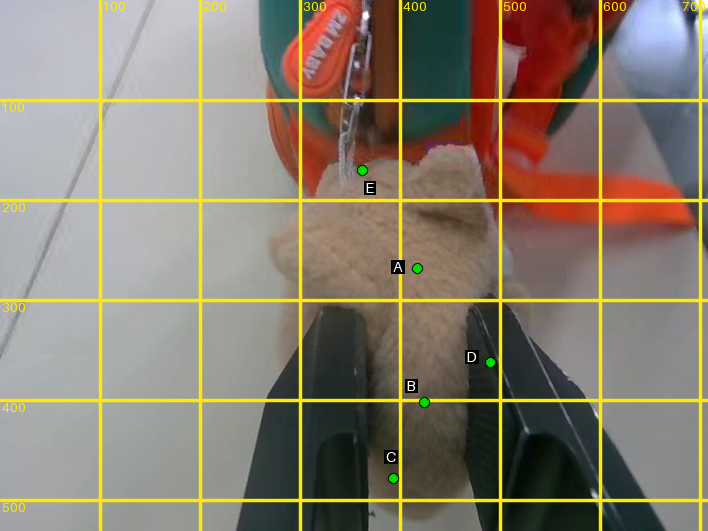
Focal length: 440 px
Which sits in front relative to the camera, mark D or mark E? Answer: mark D
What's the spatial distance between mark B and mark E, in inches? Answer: 2.1 in
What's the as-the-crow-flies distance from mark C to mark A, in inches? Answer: 1.5 in
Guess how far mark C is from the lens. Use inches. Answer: 3.0 in
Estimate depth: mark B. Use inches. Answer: 2.9 in
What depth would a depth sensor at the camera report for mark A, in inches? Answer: 3.3 in
